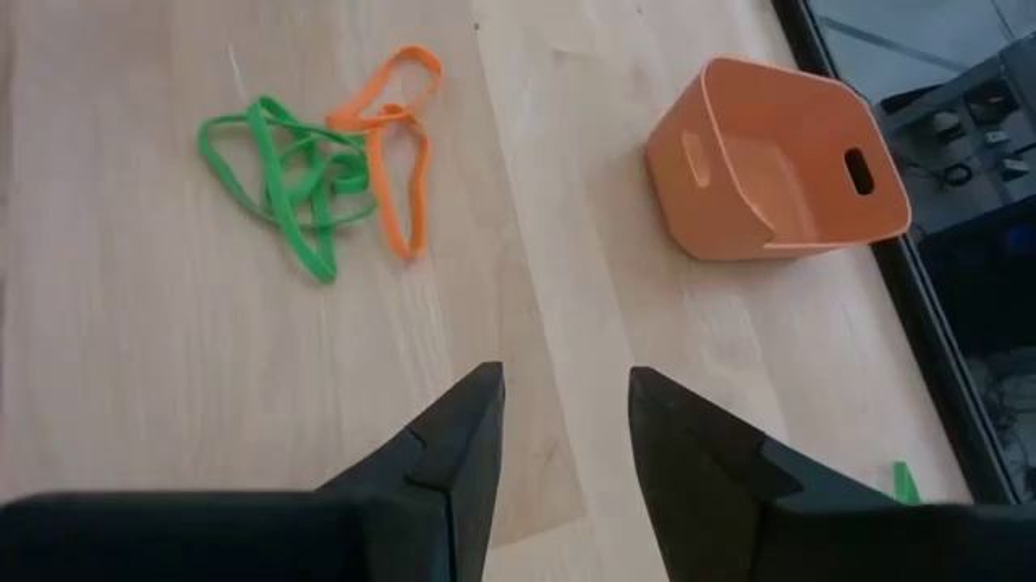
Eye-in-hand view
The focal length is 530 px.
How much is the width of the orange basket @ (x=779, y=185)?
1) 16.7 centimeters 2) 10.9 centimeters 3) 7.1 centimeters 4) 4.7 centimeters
2)

